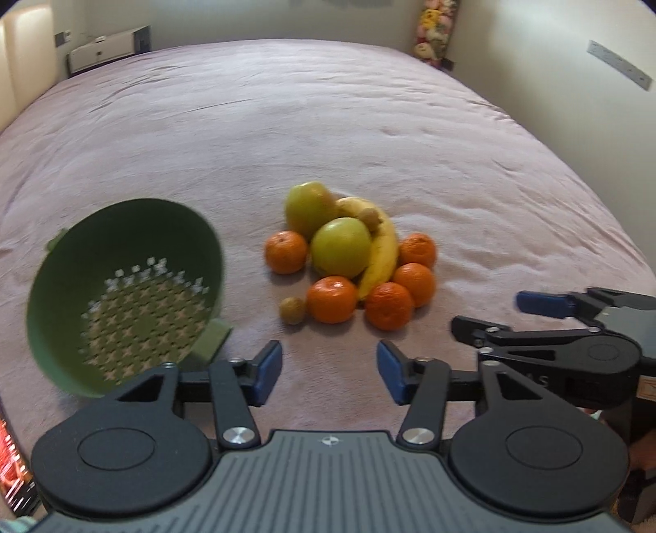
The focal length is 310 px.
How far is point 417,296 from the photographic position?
0.300 metres

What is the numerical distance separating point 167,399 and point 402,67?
4.396 ft

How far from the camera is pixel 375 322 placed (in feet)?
0.940

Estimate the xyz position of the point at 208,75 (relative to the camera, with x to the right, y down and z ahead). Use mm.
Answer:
(-367, -600, 731)

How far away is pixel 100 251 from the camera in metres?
0.254

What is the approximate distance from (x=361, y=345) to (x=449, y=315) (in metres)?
0.107

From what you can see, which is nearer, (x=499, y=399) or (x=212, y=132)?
(x=499, y=399)

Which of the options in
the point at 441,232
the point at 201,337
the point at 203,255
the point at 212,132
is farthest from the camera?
the point at 212,132

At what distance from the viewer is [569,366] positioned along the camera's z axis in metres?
0.097

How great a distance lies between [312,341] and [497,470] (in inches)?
9.52

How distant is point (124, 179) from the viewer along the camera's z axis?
15.44 inches

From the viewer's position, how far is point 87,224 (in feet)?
0.755

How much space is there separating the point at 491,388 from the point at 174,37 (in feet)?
7.930

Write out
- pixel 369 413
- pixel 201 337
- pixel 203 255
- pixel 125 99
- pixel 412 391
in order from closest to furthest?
pixel 412 391
pixel 201 337
pixel 369 413
pixel 203 255
pixel 125 99

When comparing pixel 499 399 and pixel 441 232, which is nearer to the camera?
pixel 499 399

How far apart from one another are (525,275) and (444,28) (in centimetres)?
239.1

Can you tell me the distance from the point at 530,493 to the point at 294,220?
1.058 ft

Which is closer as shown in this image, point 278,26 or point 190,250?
point 190,250

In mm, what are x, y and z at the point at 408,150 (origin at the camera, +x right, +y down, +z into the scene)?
(145, -229, 523)

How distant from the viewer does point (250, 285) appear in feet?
1.016

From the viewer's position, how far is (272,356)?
0.125 m

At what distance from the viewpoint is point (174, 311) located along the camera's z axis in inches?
10.87

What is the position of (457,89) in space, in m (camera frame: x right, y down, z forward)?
(0.495, -0.714, 0.957)
